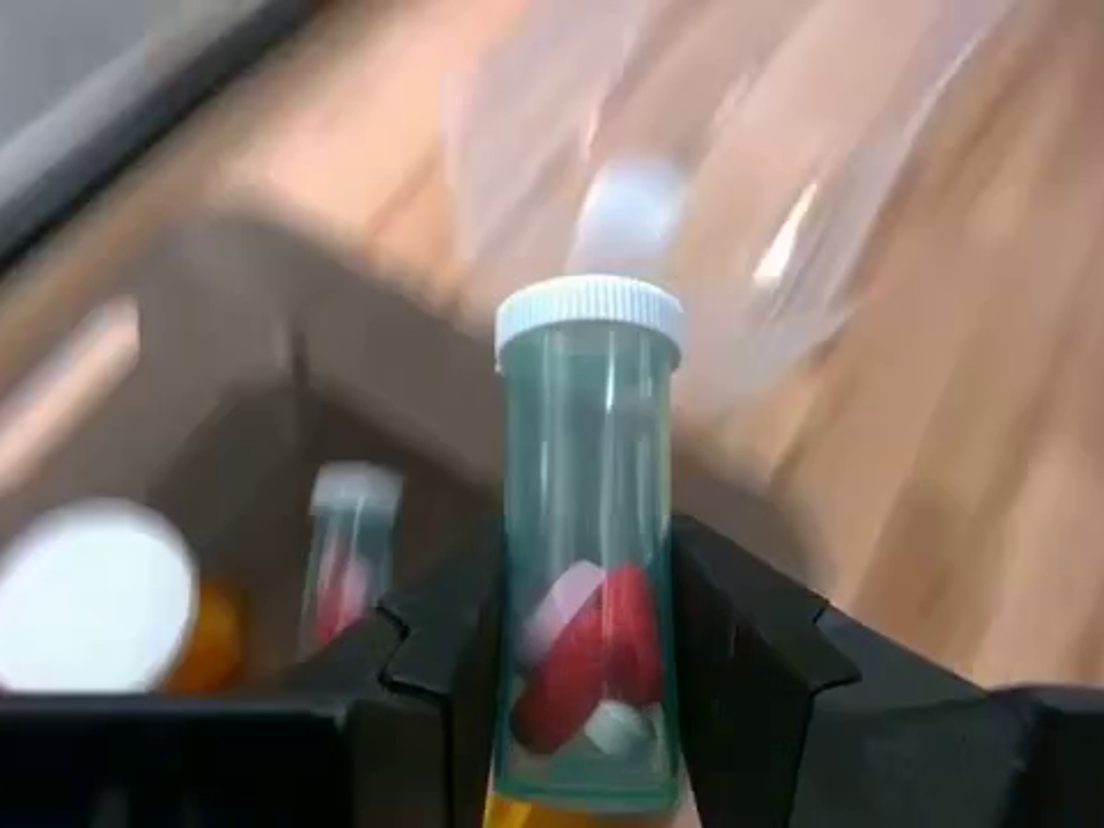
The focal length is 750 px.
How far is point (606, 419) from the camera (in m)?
0.09
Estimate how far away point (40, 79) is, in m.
0.32
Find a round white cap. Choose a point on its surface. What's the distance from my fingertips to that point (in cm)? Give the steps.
Where the fingertips would meet: at (586, 550), depth ~ 11.0 cm
Round white cap: at (353, 484), depth ~ 25.8 cm
Ahead = object depth - fingertip depth = 25.8 - 11.0 = 14.8 cm
Right of the fingertips ~ -6.7 cm
Down from the fingertips ~ 0.3 cm
Total distance = sqrt(ahead**2 + right**2 + down**2) = sqrt(14.8**2 + (-6.7)**2 + 0.3**2) = 16.2 cm
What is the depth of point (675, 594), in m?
0.09
